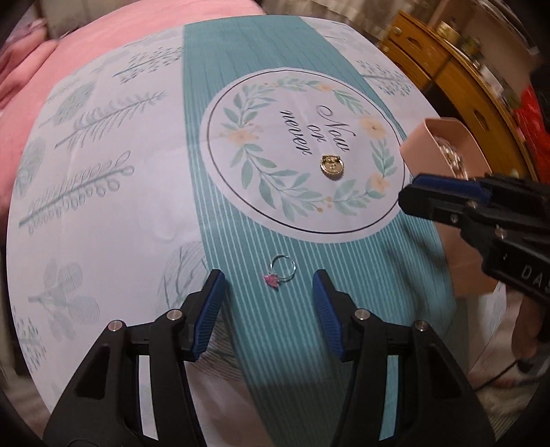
1. How far from the camera would you say the printed wreath circle at x=302, y=150 is? Report lengths in millimetres. Just the number.
170
2. From where this photo was taken, how far away is the point at x=257, y=86? Report lengths in millimetres. Just the number.
192
3. Am I right that the point at x=161, y=261 is closer to the camera than the point at x=418, y=160, or not? (Y/N)
Y
4. The point at x=341, y=331 vs the point at x=397, y=102: is the first one nearer the camera? (Y/N)
Y
5. For this image, determine the depth of the point at x=341, y=379. Report lengths in millimetres. Just the number.
117
6. Estimate how far from the lens the point at x=147, y=362 is. Report lengths in millimetres. Just the number.
107
